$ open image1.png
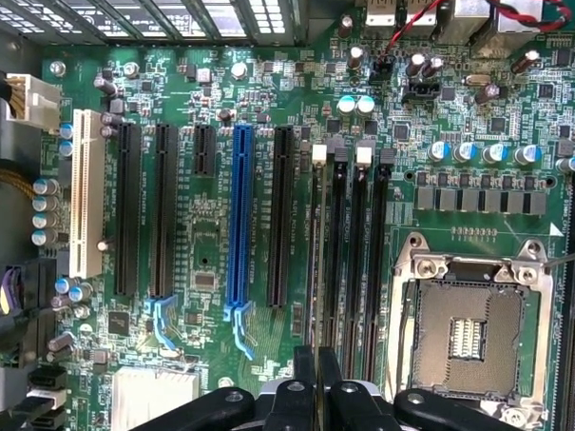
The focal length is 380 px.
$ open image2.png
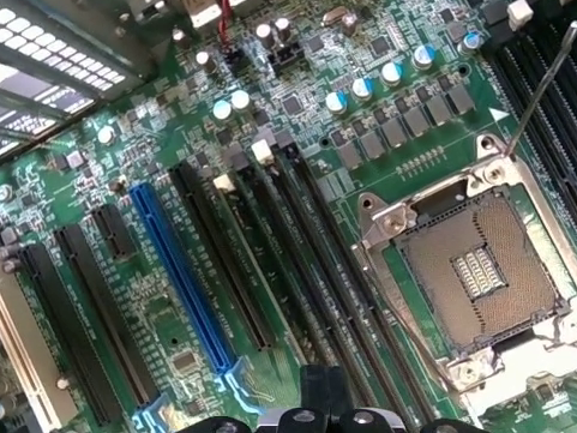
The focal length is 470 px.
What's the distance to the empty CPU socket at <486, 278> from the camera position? Roughly 8.0 inches
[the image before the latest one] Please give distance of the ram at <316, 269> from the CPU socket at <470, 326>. Roughly 3.2 inches
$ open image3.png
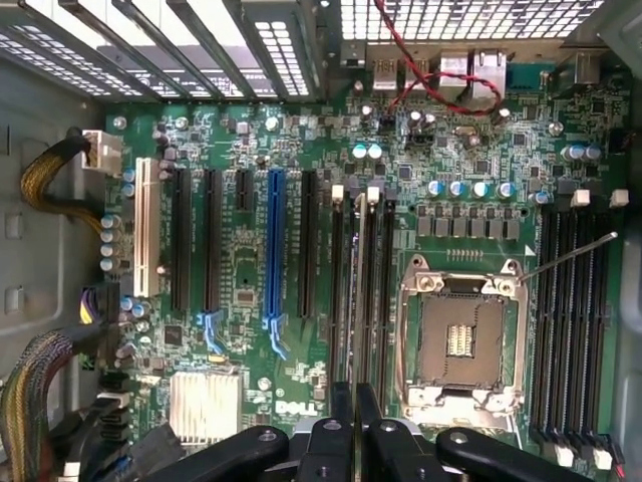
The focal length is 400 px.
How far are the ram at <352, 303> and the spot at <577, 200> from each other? Roughly 5.5 inches
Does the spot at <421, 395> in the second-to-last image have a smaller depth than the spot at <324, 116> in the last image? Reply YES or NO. YES
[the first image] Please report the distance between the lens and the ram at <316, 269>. Roughly 7.5 inches
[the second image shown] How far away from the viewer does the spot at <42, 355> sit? Roughly 8.6 inches
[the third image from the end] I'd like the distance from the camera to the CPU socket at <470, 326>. Roughly 7.3 inches
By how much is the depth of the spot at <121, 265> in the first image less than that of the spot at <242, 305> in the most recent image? 2.4 inches
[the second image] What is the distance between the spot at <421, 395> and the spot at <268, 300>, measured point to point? Roughly 3.1 inches
